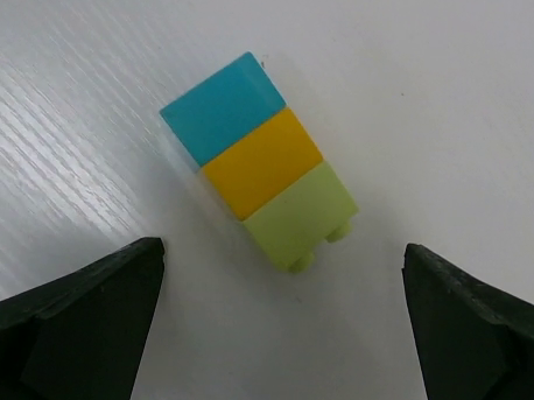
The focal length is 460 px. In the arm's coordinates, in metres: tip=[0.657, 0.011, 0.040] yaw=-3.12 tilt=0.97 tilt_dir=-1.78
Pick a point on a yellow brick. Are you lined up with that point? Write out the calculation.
Yellow brick: at (260, 166)
Where the gripper would land if lowered straight down: (279, 253)
Offset right in the picture ≈ -0.010 m
Offset up in the picture ≈ 0.026 m
Picture right, in the arm's axes = (cos(yaw), sin(yaw)) = (cos(-3.12), sin(-3.12)) = (-1.000, -0.022)
Picture up, in the arm's axes = (-sin(yaw), cos(yaw)) = (0.022, -1.000)
Move = offset right * picture right + offset up * picture up = -0.010 * (-1.000, -0.022) + 0.026 * (0.022, -1.000) = (0.011, -0.026) m
Target = tip + move = (0.657, 0.011) + (0.011, -0.026) = (0.668, -0.015) m
Length of the move = sqrt(0.011^2 + (-0.026)^2) = 0.028 m
Lined up (within 0.02 m)? 0.028 >= 0.02, so no
